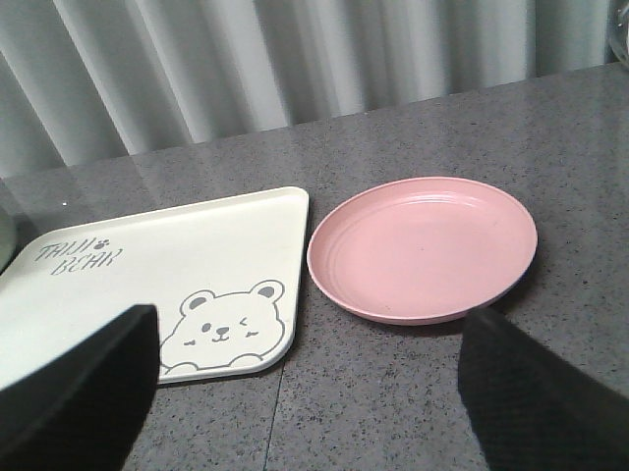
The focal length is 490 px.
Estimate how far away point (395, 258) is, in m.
0.45
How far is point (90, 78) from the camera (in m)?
0.83
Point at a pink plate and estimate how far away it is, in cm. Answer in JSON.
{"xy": [416, 250], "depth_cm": 44.8}
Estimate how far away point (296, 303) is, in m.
0.42
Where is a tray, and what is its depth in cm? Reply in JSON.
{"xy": [217, 264], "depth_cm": 50.7}
